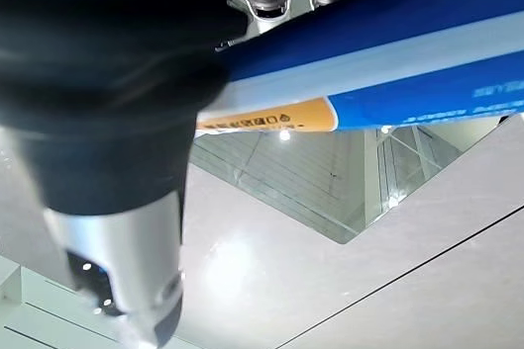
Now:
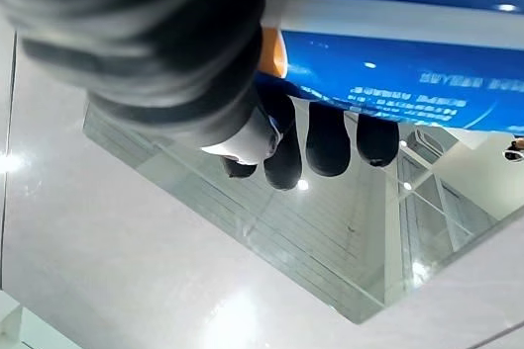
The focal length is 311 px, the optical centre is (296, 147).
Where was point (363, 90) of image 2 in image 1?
moved
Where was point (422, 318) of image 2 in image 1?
[398, 234]
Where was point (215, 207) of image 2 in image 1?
[204, 154]
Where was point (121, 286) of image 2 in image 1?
hidden
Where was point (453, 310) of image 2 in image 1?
[424, 224]
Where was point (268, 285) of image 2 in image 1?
[261, 220]
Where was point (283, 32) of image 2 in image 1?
moved
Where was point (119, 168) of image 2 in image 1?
hidden
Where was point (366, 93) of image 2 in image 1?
moved
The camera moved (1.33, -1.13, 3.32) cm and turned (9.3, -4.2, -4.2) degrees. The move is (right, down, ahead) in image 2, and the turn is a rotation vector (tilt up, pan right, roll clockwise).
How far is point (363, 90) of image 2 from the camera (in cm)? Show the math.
In image 1: it moved, so can't triangulate
Depth ~ 9.7 cm
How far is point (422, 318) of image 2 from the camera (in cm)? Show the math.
In image 1: (398, 234)
Lens distortion: small
With the camera's turn undone = (398, 234) rotated by (-9.3, 4.2, 4.2) degrees = (422, 304)
Parallax in y = 304 - 318 = -14 px
Pixels from centre = 304 - 147 = 157 px
Depth = (focal length * move down - pixels from centre * move ahead) / parallax = (311 * (-1.13) - 157 * 3.32) / (-14) = (-351.43 - 521.24) / (-14) = -872.67 / (-14) = 62.3 cm
